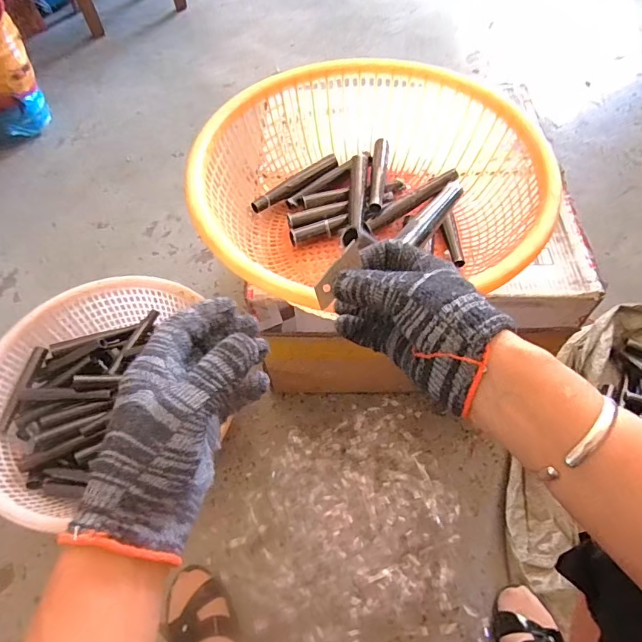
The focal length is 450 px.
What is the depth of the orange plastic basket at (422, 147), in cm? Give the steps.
Edge pixels: (185, 202), (559, 163)
True size ≈ 46.9 cm
Size in the image = √((559 - 185)² + (202 - 163)²) = 376 px
Distance from the camera = focal length × true size / size in the image = 450 × 46.9 / 376 = 56.1 cm
